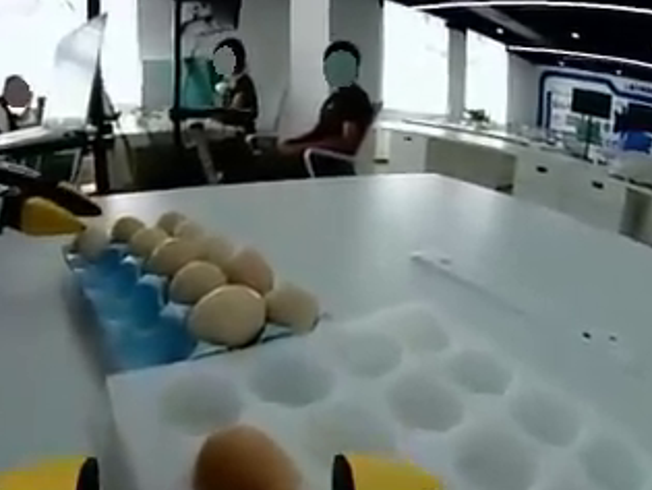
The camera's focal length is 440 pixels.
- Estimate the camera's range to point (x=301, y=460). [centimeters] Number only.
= 17.5
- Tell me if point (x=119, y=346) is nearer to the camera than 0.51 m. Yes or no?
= Yes
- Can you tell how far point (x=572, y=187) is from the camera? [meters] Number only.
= 2.353
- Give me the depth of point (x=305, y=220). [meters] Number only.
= 0.651
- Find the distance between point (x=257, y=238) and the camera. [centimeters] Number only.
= 55.3
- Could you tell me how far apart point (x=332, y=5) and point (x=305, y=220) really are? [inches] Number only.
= 167.3
